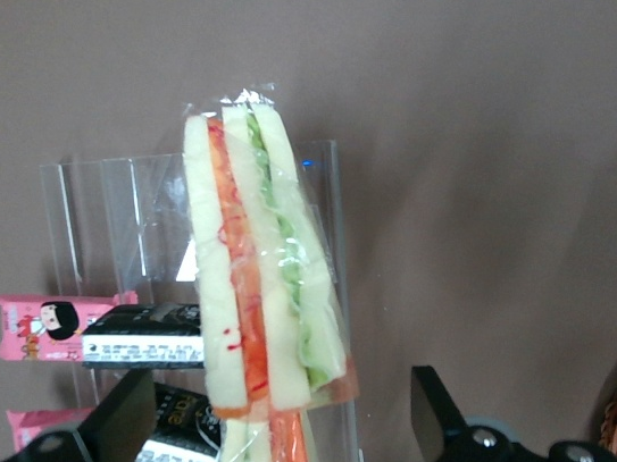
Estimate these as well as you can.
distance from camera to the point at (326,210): 15.3 inches.
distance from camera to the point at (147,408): 5.4 inches.
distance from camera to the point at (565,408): 16.2 inches.
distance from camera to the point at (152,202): 15.4 inches.
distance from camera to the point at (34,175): 15.5 inches.
